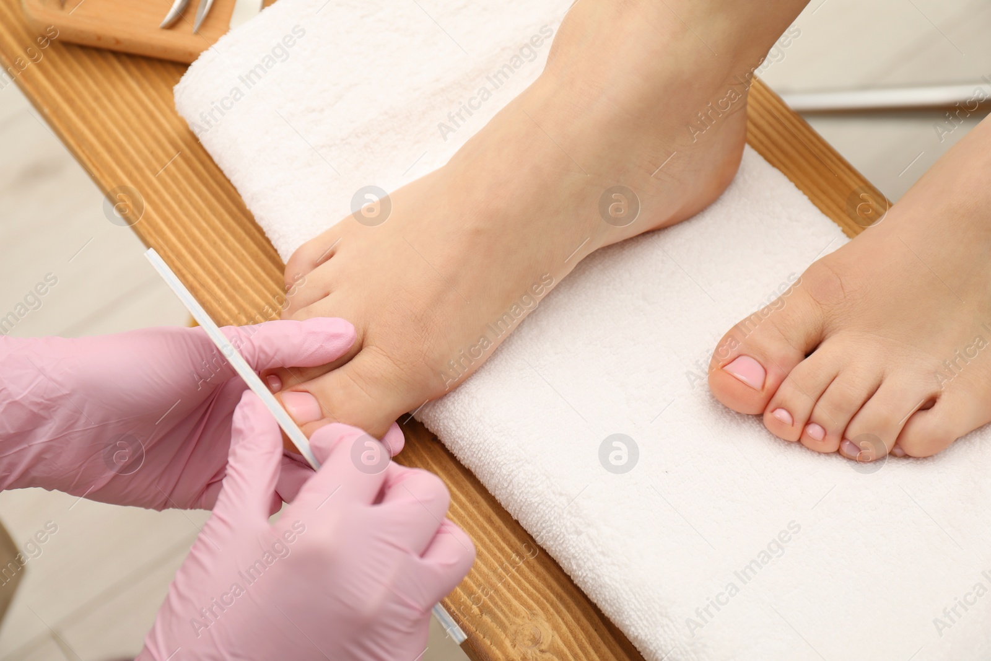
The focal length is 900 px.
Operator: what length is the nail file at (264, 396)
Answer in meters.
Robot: Roughly 0.173 m.
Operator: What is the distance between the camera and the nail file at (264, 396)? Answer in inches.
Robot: Roughly 12.5 in from the viewpoint.
